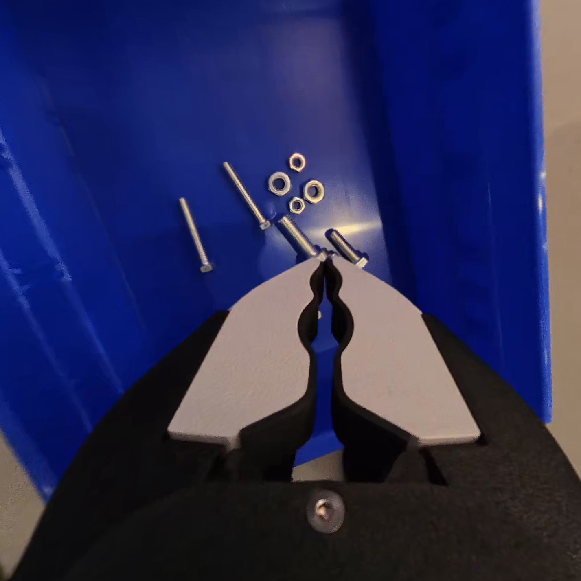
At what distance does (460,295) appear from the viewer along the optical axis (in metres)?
0.188

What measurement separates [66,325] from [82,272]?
31 millimetres

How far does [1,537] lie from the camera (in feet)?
0.788

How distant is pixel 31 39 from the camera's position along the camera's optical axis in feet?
0.574

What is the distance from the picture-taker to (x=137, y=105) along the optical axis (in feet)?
0.612

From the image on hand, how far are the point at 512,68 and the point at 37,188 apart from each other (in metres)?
0.204

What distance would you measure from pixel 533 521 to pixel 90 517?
0.070 m

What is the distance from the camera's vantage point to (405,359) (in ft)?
0.257

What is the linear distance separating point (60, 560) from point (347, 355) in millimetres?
59

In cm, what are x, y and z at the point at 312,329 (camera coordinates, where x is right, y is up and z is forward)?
(0.8, -1.2, 10.1)

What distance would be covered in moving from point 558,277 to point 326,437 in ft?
0.780

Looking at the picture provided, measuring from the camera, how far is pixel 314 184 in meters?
0.202

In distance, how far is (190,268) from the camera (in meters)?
0.211

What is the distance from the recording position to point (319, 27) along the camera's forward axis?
0.187 m

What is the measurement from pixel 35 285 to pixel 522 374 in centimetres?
22.6

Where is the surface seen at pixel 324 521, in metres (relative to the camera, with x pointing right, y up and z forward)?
(0.006, -0.037, 0.054)

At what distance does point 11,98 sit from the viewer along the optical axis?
0.153 m

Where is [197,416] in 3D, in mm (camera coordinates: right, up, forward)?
(-18, -25, 70)
